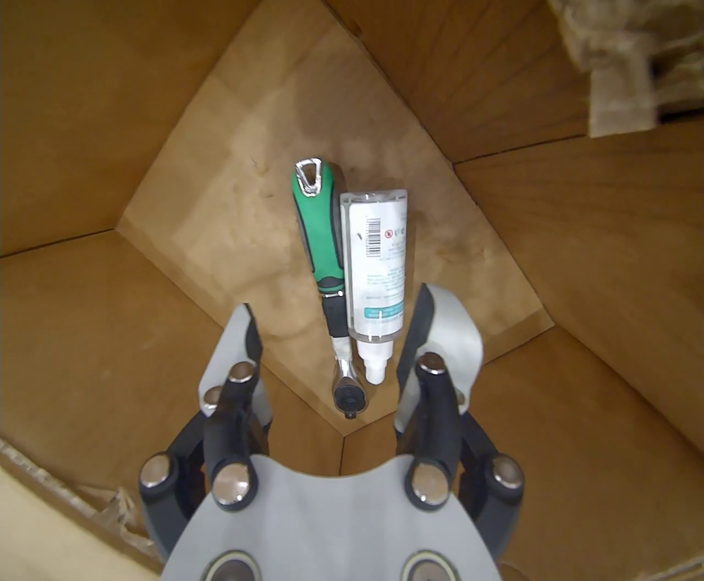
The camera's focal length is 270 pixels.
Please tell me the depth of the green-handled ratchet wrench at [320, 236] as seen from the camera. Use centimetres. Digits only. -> 17.1
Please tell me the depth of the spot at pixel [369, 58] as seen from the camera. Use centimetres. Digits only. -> 15.1
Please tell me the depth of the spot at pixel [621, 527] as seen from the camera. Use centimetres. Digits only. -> 10.6
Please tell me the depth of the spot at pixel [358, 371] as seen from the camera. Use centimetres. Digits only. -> 23.5
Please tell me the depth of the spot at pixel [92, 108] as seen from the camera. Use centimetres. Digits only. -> 11.5
